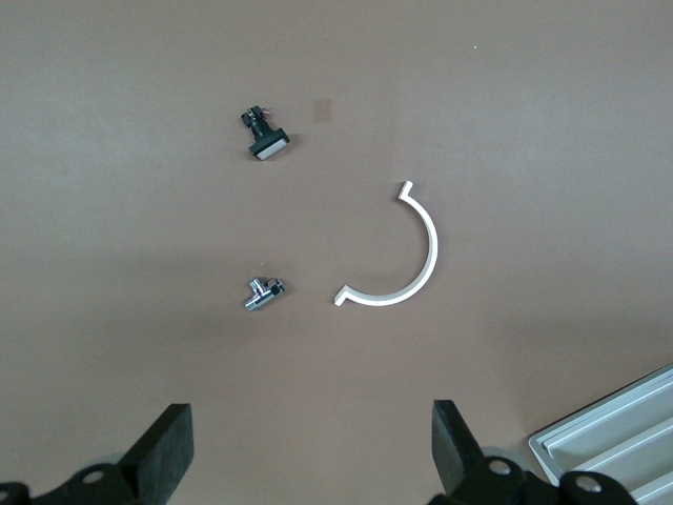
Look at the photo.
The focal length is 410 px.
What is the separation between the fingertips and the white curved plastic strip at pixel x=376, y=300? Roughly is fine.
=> 41 centimeters
